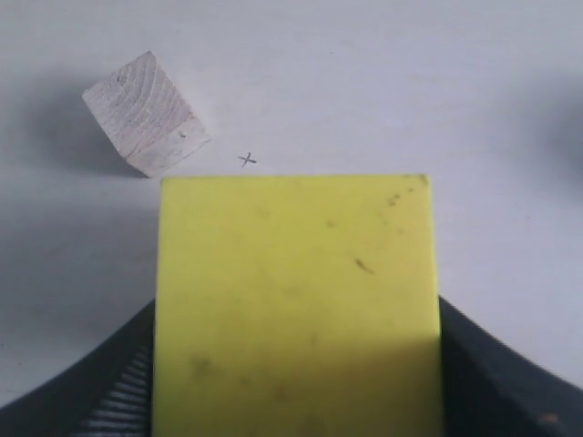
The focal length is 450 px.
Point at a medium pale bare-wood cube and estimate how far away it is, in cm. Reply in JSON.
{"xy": [150, 125], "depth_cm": 20.7}
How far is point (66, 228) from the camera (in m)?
0.240
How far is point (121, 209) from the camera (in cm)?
24.1
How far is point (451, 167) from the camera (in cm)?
24.4
